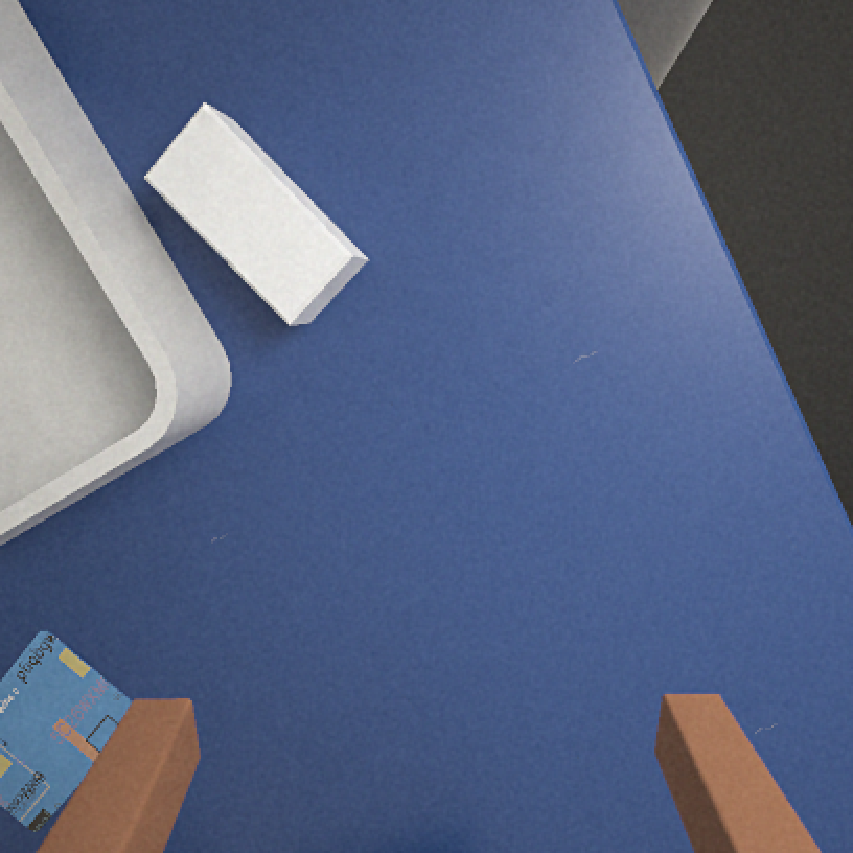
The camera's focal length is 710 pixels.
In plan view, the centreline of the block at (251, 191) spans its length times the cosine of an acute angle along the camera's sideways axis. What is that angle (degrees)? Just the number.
45

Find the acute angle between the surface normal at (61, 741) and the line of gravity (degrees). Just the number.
0

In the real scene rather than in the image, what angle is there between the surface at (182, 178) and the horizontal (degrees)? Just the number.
0

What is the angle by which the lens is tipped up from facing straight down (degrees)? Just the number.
13

